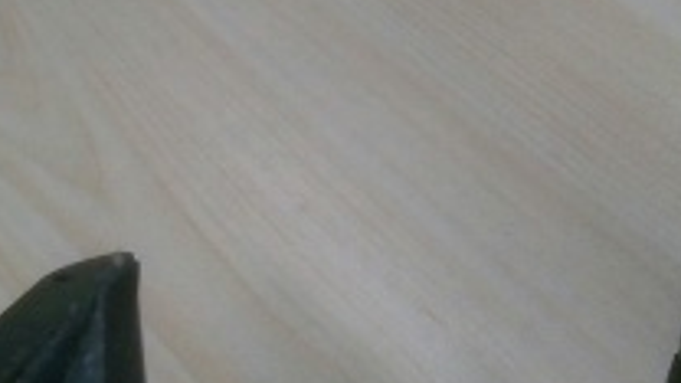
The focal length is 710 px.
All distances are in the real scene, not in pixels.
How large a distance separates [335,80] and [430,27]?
0.03 meters

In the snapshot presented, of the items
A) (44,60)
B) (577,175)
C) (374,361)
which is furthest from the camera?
(44,60)

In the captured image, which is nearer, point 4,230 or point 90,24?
point 4,230

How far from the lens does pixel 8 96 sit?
0.18 metres

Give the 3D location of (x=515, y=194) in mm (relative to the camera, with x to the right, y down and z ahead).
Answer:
(39, 1, 157)

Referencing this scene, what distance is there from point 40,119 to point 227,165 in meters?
0.05

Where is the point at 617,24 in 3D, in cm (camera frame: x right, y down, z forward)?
(6.9, -4.2, 18.1)

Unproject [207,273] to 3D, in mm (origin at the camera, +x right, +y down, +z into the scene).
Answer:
(-28, 18, 151)

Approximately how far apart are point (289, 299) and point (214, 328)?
0.02 m

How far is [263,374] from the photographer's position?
5.47 inches

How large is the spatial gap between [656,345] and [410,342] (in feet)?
0.16

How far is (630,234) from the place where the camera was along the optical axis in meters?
0.15

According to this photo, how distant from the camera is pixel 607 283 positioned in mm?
146

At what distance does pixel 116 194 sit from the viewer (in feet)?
0.53

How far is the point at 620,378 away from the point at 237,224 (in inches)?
3.34

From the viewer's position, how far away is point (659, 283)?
0.14m

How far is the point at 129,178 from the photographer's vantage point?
164mm

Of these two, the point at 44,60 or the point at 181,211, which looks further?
the point at 44,60

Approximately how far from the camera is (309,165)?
16.4 cm

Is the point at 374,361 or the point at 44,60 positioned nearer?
the point at 374,361

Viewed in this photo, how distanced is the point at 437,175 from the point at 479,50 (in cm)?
3.8

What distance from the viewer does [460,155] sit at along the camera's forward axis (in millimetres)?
163

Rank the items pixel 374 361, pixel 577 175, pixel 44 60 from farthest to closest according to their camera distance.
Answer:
1. pixel 44 60
2. pixel 577 175
3. pixel 374 361
